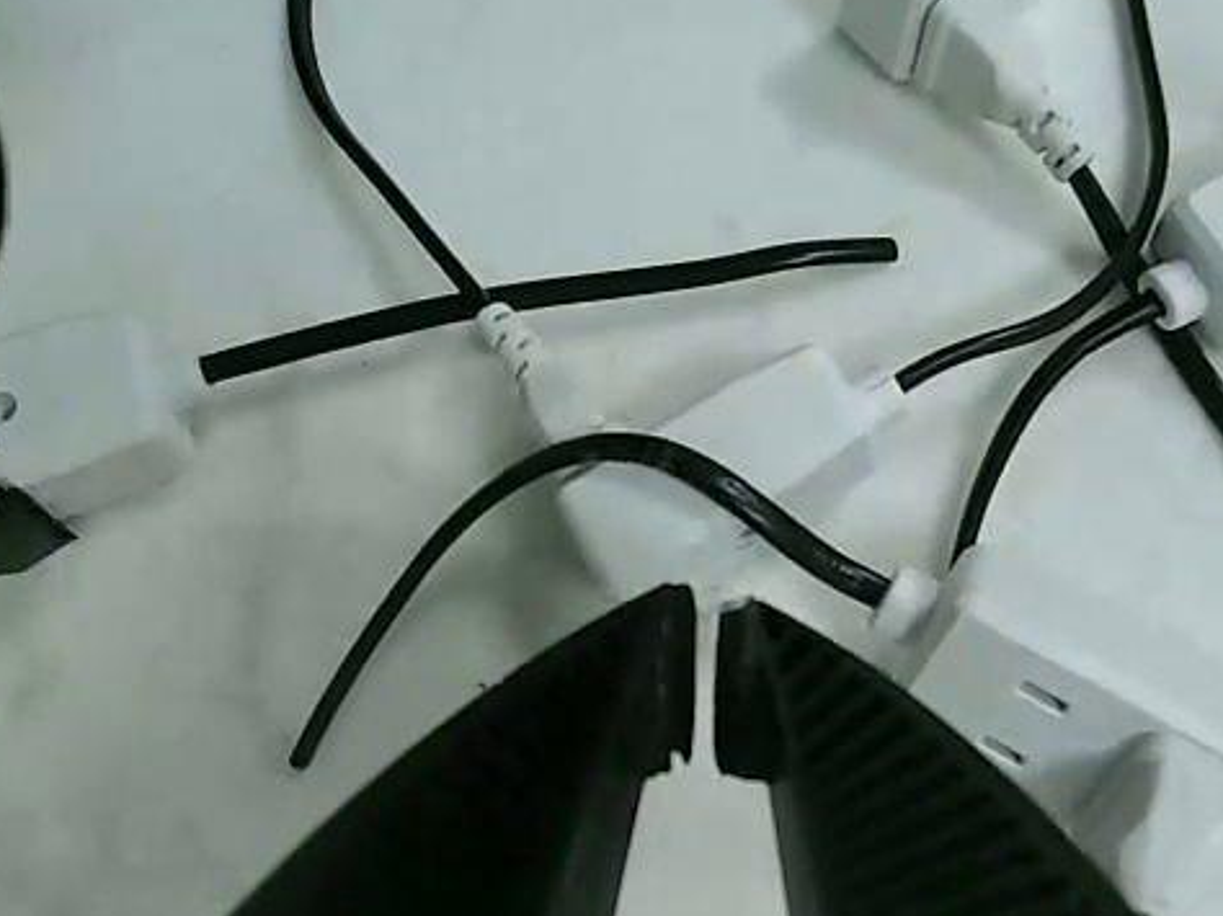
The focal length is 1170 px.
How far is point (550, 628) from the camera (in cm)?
20.9
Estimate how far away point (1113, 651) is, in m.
0.165
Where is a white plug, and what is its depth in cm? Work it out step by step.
Location: (65, 411)
Opposite edges: (40, 329), (93, 510)
Size in the image = √((93 - 40)² + (510 - 329)²) = 189 px
True size ≈ 3.4 cm
Distance from the camera = focal length · true size / size in the image = 1170 · 3.4 / 189 = 21.0 cm
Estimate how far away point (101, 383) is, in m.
0.209
